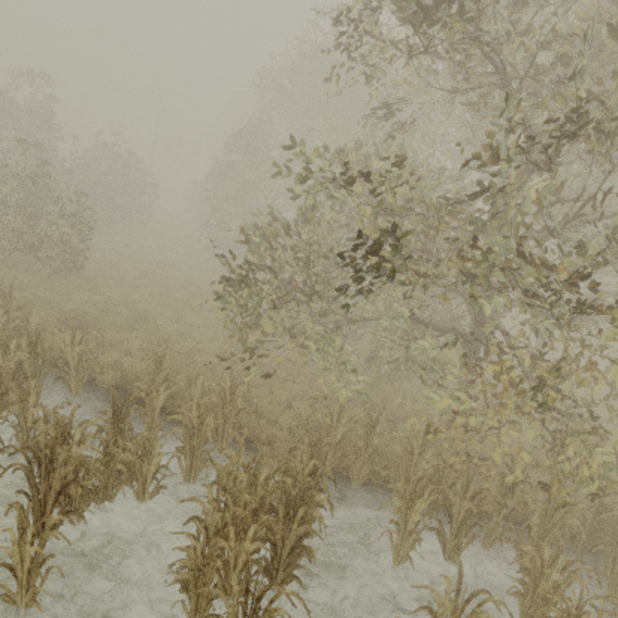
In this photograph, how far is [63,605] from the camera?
5.60 metres

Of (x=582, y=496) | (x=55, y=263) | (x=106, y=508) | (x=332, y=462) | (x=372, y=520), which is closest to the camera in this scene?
(x=106, y=508)

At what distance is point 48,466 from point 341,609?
4263 millimetres

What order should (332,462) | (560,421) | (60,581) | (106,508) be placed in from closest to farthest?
1. (60,581)
2. (560,421)
3. (106,508)
4. (332,462)

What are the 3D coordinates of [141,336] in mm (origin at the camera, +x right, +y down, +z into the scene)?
(-4469, 739, 12496)

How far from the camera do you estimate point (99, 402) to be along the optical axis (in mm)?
9805

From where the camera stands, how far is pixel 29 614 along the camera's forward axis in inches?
211

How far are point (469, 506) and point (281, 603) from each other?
9.63ft

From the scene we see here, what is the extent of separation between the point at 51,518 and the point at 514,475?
595 centimetres

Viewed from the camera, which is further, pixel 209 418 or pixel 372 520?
pixel 372 520

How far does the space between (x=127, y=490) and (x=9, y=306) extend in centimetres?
608

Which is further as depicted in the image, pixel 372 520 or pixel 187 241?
pixel 187 241

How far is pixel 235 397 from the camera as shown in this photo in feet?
28.1

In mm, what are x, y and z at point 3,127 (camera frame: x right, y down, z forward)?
(-14331, -8483, 21958)

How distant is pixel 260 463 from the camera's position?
662cm

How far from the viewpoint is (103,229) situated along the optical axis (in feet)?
91.5

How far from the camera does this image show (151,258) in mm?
21868

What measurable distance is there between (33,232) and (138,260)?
5067 millimetres

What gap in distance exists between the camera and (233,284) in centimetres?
830

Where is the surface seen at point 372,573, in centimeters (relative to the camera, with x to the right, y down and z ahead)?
(93, 392, 706)

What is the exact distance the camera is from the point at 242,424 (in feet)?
31.2

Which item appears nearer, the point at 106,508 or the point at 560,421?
the point at 560,421

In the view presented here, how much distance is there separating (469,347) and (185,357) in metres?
6.83
